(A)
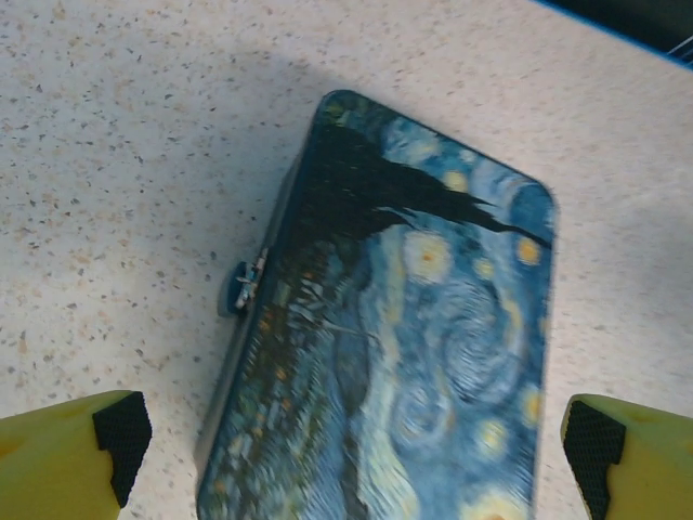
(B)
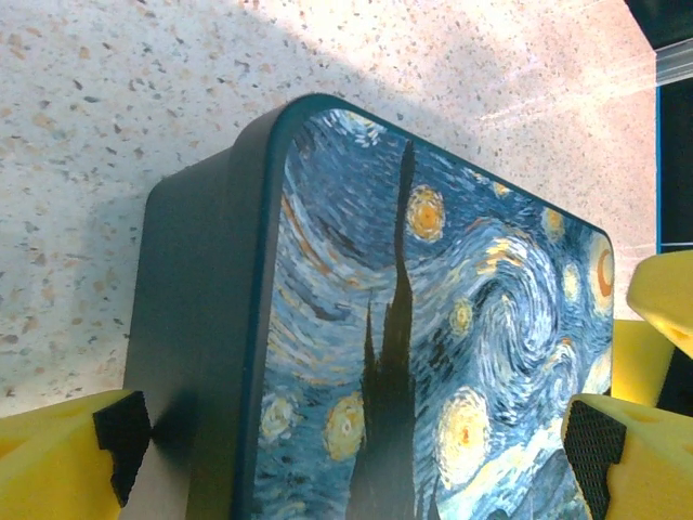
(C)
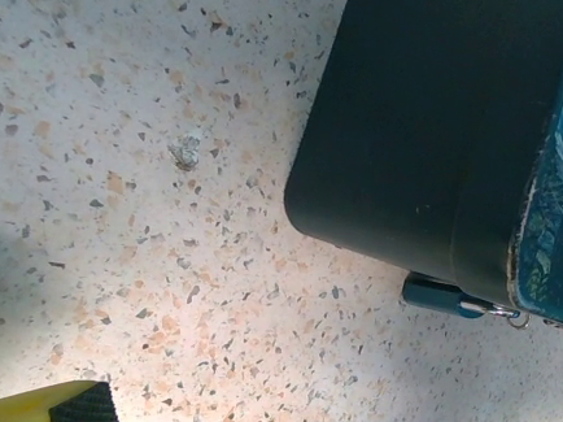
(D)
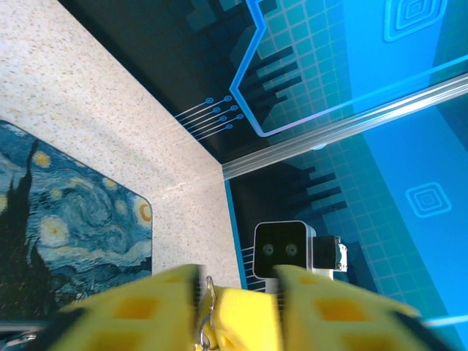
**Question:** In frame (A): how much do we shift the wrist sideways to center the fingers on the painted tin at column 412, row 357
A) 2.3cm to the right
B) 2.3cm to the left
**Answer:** A) 2.3cm to the right

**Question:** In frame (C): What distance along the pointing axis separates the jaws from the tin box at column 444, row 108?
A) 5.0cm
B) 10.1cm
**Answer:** A) 5.0cm

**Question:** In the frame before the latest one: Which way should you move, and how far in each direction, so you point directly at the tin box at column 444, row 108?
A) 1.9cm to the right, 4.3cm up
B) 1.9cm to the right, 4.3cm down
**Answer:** A) 1.9cm to the right, 4.3cm up

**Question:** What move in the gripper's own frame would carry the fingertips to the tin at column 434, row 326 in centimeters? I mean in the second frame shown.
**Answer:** 1.8cm to the right, 1.6cm up, 1.1cm forward

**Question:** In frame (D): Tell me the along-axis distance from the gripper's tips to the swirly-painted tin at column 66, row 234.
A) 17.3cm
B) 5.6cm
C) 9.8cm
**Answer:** C) 9.8cm

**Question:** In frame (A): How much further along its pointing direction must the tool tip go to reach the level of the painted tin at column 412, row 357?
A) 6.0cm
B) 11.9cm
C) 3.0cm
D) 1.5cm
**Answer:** A) 6.0cm

